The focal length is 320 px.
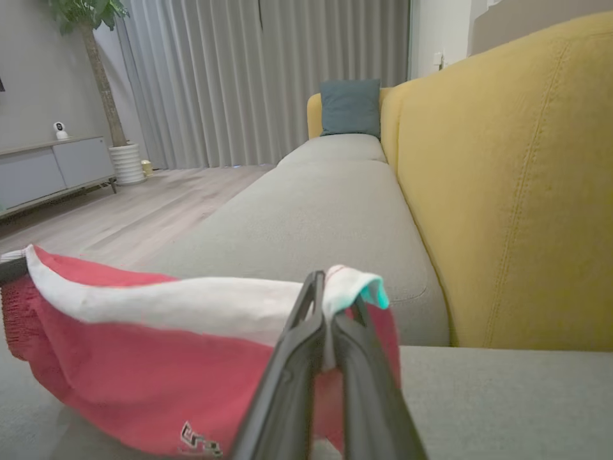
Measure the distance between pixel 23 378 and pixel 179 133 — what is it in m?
3.951

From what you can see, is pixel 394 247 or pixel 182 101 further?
pixel 182 101

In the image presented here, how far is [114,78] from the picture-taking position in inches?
137.13

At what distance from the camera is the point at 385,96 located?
7.941 ft

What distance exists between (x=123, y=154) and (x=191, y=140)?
86.3 centimetres

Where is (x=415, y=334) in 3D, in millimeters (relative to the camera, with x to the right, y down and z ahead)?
(162, 156, 449)

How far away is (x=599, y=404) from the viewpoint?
219 mm

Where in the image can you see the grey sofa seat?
[325,211]

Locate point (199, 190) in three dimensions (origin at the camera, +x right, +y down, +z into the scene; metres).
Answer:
(-0.928, -0.341, 2.832)

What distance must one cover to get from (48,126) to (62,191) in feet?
2.421

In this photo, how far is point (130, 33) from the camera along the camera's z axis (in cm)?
356.2

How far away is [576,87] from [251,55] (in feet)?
12.068

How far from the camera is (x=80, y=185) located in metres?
2.623

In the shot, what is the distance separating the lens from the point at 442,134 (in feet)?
1.992

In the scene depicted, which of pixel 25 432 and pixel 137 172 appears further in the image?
pixel 137 172

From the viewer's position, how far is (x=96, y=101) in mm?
3299

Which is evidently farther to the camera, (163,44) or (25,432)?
(163,44)

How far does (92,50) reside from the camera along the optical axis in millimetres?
3014
